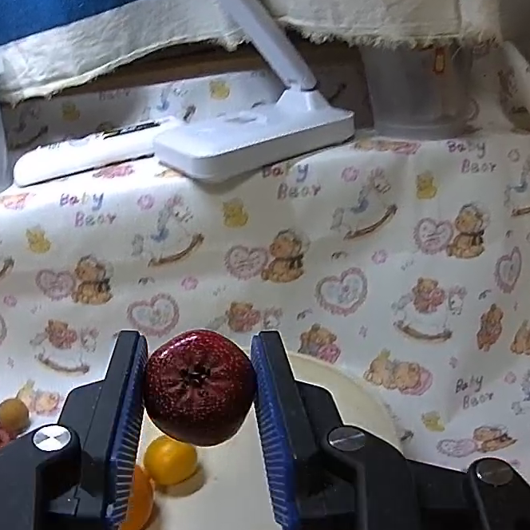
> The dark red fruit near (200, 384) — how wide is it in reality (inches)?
Probably around 1.0 in.
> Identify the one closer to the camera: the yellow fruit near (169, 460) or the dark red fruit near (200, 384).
Looks like the dark red fruit.
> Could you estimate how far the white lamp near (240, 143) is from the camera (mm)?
300 mm, roughly.
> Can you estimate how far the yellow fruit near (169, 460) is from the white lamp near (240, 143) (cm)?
I'd say 19.0 cm.
